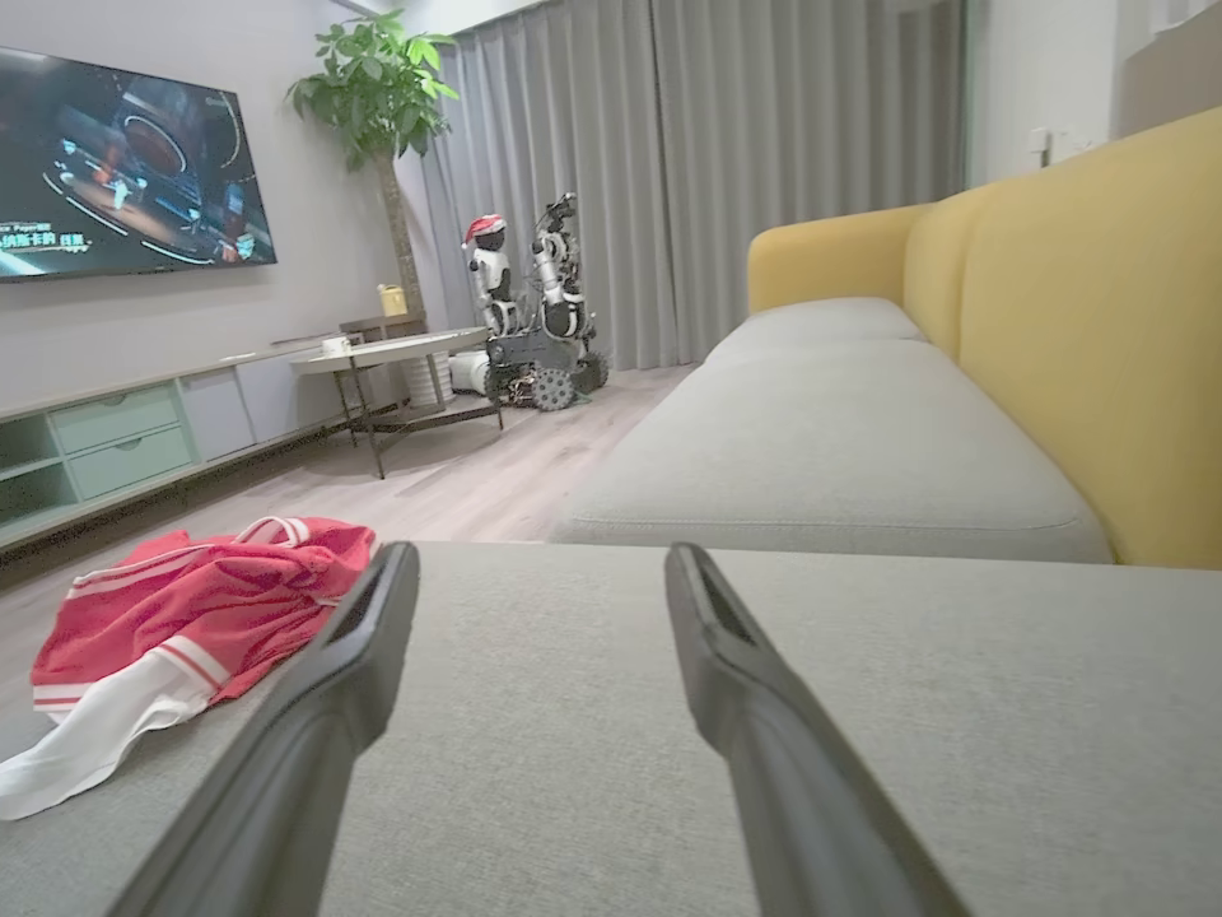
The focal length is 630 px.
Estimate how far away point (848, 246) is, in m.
2.472
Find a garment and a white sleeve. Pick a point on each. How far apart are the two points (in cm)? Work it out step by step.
Garment: pixel (183, 622), depth: about 41.2 cm
White sleeve: pixel (150, 696), depth: about 37.8 cm
Difference in the image plane: about 3.9 cm
Depth difference = 41.2 - 37.8 = 3.4 cm
Total distance = sqrt(difference in the image plane^2 + depth difference^2) = sqrt(3.9^2 + 3.4^2) = 5.2 cm
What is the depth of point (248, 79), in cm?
278.4
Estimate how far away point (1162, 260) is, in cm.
50.9
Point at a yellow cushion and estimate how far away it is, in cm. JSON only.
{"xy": [1157, 259], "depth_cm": 52.1}
